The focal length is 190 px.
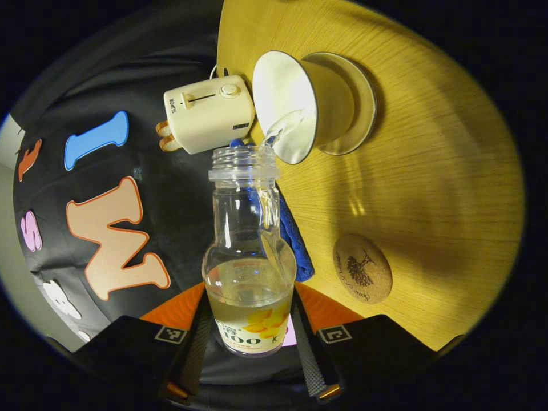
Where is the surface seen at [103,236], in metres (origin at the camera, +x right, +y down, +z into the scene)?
(-0.475, 0.099, 0.339)

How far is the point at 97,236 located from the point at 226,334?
51.9cm

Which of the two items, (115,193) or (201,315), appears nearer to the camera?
(201,315)

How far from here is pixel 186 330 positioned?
6.2cm

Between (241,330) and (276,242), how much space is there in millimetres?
74

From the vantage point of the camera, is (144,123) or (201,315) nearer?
(201,315)

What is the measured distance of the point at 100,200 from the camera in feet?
1.128

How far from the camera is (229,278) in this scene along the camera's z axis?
9.0 centimetres

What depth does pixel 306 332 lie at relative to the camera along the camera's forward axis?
72 mm

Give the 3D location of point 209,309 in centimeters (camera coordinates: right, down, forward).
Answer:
(-4.4, 8.5, 10.5)

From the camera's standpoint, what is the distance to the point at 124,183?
377 millimetres

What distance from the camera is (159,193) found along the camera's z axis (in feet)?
1.342

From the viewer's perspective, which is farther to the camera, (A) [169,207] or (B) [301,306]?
(A) [169,207]

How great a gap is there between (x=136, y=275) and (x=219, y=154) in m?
0.524

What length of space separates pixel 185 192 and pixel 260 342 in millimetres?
432

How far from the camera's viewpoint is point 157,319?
0.219 ft

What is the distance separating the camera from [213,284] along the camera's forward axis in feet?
0.306
